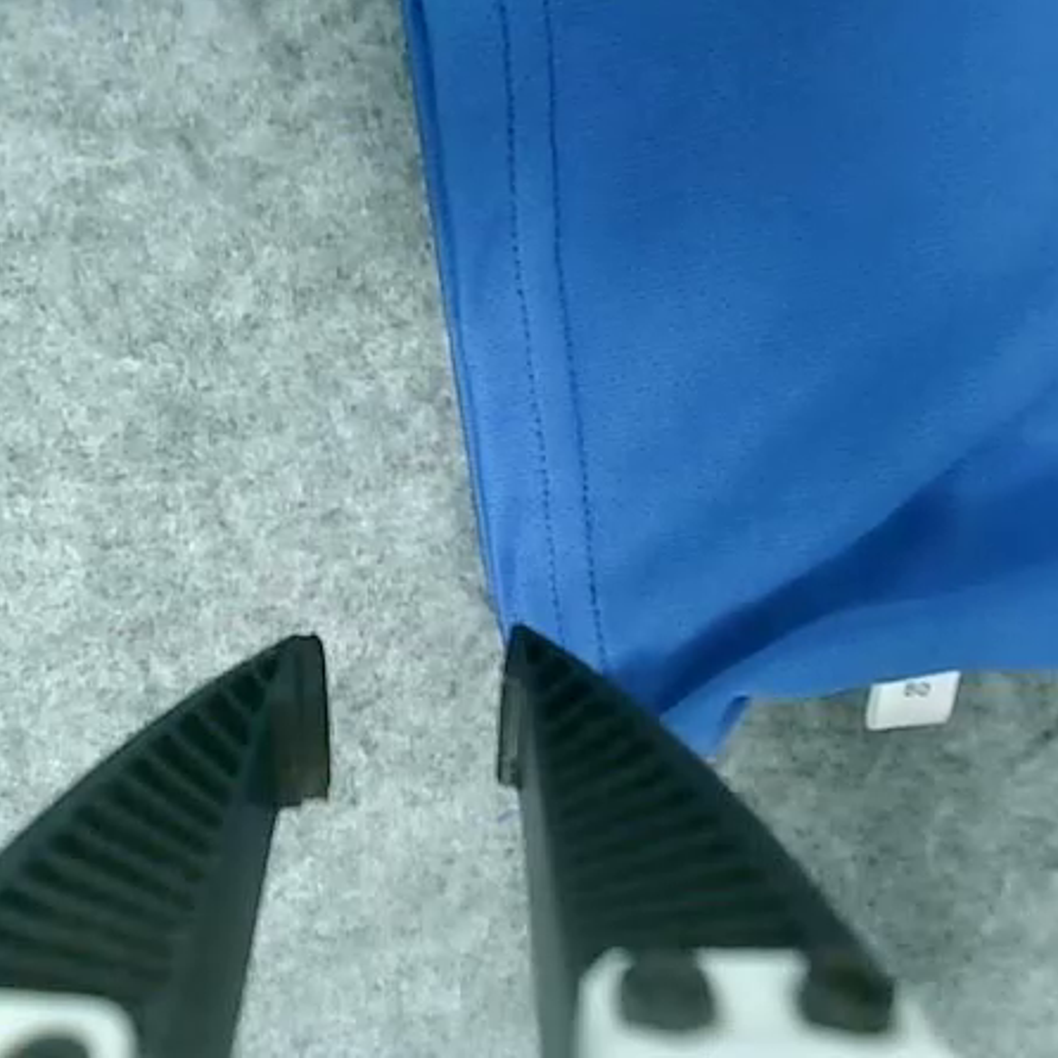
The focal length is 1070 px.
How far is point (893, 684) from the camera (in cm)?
20.6
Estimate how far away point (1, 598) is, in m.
0.20
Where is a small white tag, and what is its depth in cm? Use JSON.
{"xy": [923, 700], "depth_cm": 20.8}
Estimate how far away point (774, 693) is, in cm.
19.3
